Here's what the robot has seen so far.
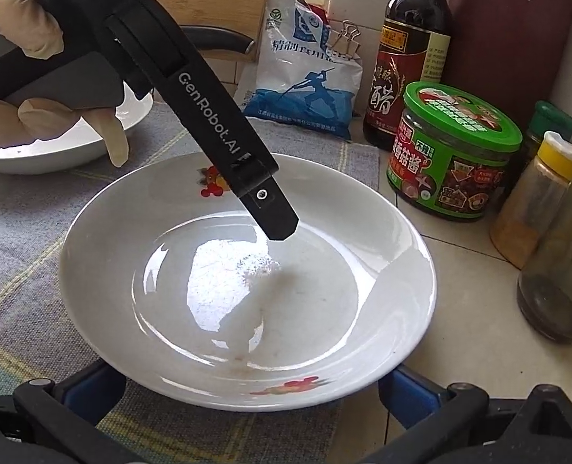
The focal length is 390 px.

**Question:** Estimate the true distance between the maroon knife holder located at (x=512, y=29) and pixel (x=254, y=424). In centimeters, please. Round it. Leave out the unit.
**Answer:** 37

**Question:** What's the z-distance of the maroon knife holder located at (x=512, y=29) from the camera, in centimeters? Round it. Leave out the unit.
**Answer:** 28

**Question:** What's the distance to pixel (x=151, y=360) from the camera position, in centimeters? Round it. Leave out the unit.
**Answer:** 14

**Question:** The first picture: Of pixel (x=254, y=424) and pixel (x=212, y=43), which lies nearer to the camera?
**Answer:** pixel (x=254, y=424)

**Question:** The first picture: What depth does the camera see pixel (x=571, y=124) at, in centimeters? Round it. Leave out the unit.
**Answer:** 25

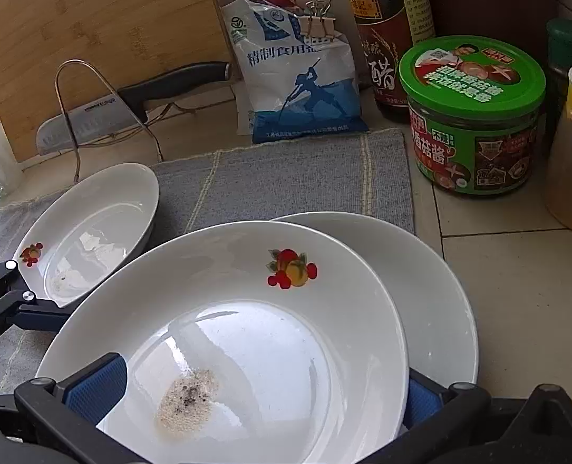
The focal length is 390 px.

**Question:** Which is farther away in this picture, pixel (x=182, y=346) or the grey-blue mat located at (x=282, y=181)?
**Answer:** grey-blue mat located at (x=282, y=181)

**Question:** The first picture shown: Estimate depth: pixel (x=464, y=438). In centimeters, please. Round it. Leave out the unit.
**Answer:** 7

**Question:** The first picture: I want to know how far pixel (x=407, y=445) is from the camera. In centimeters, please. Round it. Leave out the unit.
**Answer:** 6

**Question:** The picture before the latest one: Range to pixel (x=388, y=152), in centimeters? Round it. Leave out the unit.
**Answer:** 38

